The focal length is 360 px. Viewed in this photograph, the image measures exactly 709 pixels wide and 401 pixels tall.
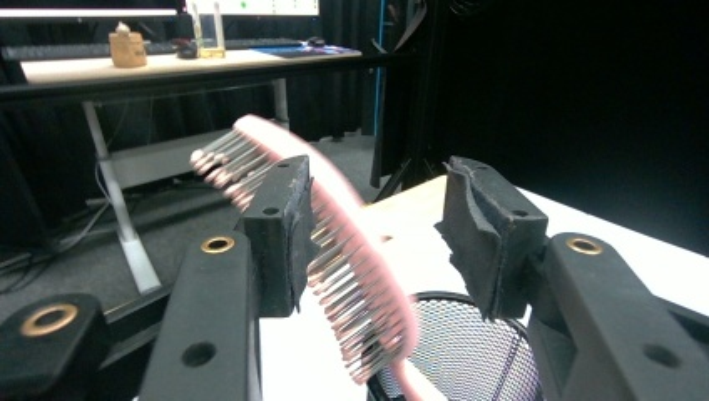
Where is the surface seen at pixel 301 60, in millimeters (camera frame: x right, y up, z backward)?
(-160, 427, -1107)

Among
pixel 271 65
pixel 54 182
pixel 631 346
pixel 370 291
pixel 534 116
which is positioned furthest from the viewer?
pixel 54 182

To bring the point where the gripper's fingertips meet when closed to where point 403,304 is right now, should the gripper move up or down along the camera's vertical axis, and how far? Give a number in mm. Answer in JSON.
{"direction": "down", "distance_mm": 34}

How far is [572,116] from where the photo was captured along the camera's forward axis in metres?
1.098

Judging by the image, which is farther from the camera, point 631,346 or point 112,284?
point 112,284

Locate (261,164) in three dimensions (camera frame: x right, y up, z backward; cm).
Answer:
(-3.6, 1.4, -14.1)

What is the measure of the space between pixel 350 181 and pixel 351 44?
3.022ft

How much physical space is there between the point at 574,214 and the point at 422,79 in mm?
1001

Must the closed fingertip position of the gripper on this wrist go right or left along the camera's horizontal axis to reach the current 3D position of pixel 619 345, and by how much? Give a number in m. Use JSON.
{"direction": "right", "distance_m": 0.028}

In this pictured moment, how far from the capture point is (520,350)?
185mm

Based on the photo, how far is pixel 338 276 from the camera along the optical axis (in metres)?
0.125

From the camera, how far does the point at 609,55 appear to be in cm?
97.9

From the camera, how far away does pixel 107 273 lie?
133.2cm

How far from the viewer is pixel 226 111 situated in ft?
6.082

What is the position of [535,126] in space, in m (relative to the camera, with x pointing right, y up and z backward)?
(0.600, 0.247, -1.196)

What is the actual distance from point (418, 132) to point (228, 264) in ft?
4.746

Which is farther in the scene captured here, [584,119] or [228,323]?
[584,119]

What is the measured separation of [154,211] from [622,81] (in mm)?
1869

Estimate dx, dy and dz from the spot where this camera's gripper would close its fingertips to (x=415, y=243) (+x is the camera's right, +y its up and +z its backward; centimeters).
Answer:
(6.2, -4.8, -31.3)

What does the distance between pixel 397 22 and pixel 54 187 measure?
5.926ft

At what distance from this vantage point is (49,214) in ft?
4.524

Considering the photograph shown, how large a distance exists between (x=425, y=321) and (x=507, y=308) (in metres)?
0.134

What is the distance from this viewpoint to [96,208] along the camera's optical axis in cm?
154.8

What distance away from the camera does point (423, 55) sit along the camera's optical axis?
1.325 m

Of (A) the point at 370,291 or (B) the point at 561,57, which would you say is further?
(B) the point at 561,57

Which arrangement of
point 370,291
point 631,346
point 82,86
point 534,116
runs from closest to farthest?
point 631,346
point 370,291
point 82,86
point 534,116

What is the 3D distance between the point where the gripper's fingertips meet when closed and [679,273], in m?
0.441
